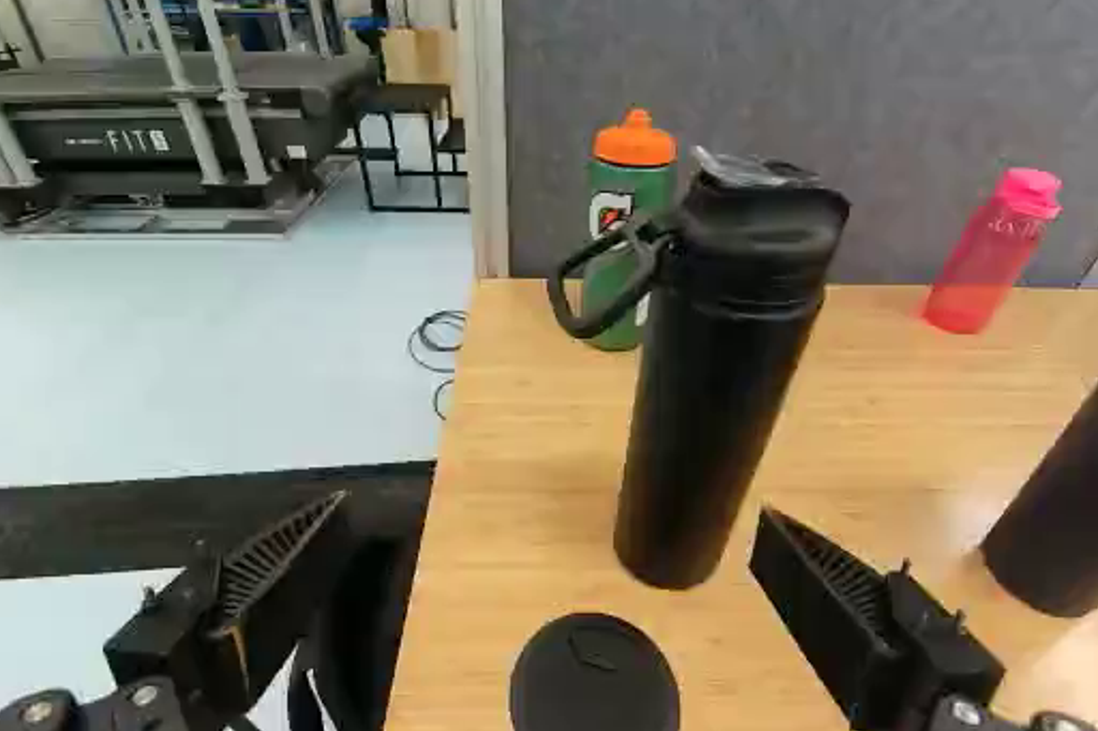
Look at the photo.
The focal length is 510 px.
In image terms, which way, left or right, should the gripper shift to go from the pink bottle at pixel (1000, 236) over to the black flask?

left

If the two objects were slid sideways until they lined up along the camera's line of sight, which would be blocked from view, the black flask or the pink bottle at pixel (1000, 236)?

the pink bottle

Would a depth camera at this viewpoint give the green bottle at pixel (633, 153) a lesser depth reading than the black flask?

no

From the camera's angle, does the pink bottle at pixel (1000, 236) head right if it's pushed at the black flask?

no

